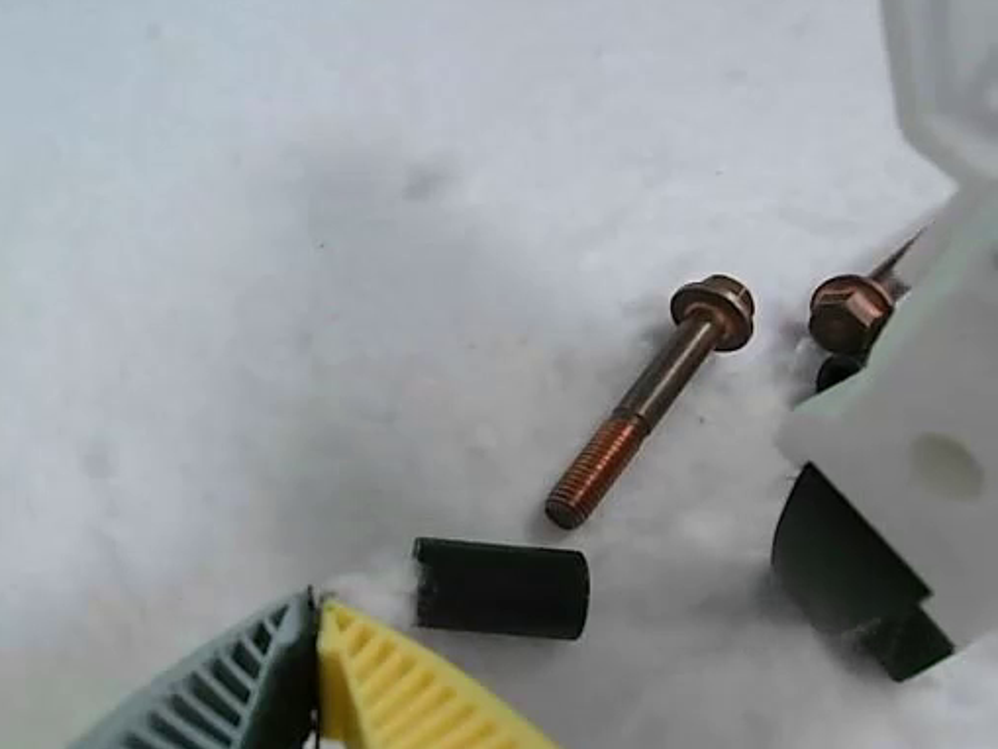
**Question:** The length of the lone sleeve is what?
**Answer:** Roughly 1.3 inches.

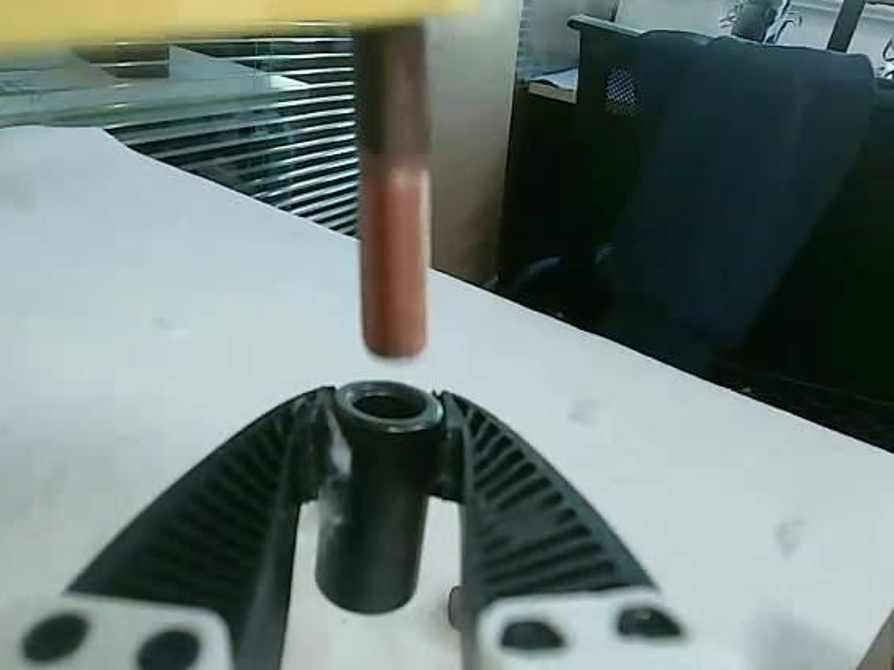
**Question:** The length of the black sleeve is what?
**Answer:** Roughly 1.7 inches.

